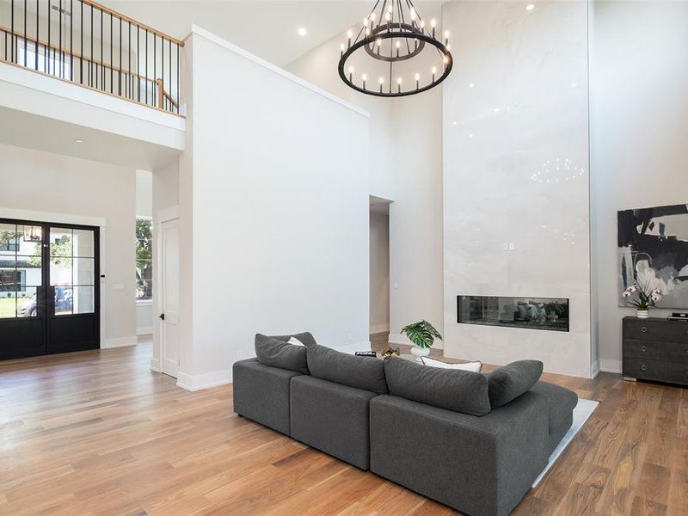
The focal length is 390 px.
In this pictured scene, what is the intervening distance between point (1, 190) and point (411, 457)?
7.65 metres

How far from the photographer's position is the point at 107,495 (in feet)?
8.19

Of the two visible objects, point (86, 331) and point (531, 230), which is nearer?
point (531, 230)

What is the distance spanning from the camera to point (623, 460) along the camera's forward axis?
2.90 metres

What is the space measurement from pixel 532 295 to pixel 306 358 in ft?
12.8

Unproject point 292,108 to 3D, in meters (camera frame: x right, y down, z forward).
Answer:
(-0.79, -2.31, 6.09)

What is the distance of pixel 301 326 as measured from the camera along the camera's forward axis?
20.2 feet

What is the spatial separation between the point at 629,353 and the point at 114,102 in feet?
22.8

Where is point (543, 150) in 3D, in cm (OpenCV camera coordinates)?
(284, -153, 559)

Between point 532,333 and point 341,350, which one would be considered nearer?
point 532,333

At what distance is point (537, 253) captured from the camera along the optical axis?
5.65 metres

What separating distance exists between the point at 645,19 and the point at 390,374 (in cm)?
609

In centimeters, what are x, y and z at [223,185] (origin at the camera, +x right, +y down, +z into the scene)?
(-159, -96, 518)

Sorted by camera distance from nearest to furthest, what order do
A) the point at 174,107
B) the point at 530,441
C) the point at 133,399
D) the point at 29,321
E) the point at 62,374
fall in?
1. the point at 530,441
2. the point at 133,399
3. the point at 62,374
4. the point at 29,321
5. the point at 174,107

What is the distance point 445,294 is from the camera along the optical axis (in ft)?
21.5

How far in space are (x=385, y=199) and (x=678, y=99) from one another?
15.0ft

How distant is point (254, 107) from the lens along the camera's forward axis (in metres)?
5.58

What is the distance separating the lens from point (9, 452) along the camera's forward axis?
3.11 meters

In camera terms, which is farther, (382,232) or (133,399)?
(382,232)

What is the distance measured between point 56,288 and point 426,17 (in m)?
8.29

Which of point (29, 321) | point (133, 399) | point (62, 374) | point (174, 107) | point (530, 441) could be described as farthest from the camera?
point (174, 107)

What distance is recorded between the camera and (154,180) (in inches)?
236

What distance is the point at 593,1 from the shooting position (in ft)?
18.6
